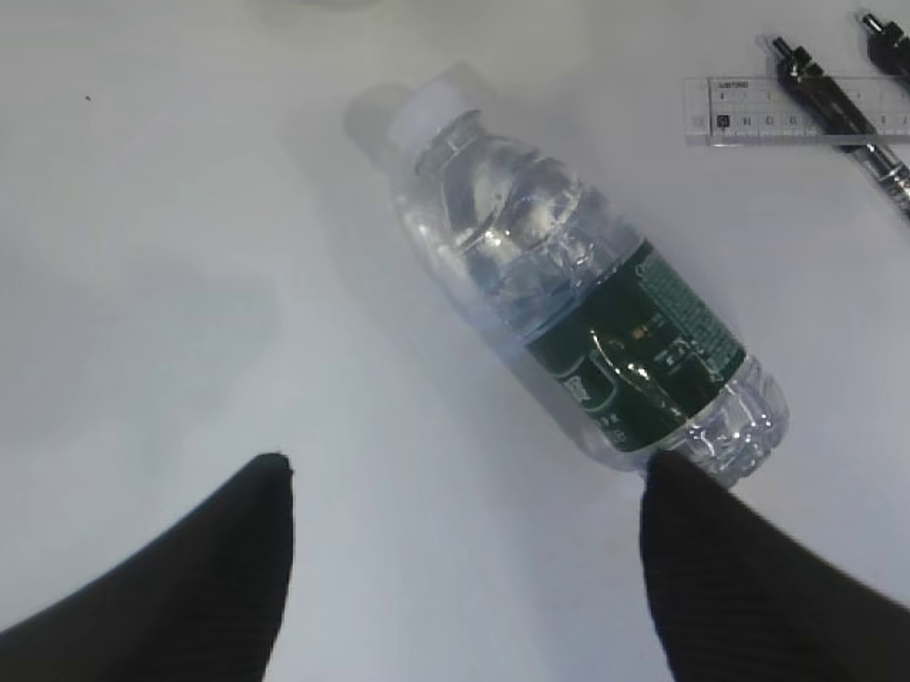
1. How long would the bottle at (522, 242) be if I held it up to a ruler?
17.7 centimetres
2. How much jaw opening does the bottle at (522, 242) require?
5.7 centimetres
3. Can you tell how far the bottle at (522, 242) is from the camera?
24.0 centimetres
